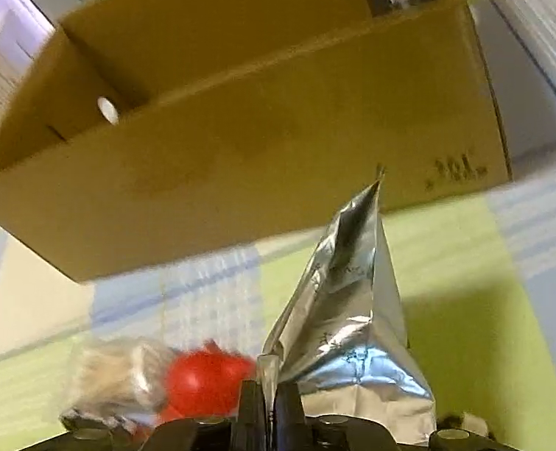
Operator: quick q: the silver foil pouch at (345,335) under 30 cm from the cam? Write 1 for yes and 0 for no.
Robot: 1
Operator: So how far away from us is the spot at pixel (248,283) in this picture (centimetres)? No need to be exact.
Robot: 34 cm
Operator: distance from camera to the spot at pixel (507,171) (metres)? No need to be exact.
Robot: 0.29 m
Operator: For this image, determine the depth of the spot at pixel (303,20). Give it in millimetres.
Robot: 446 mm
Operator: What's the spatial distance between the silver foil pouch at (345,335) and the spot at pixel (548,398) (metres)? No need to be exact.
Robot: 0.14 m
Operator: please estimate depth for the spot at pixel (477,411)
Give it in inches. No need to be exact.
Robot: 9 in
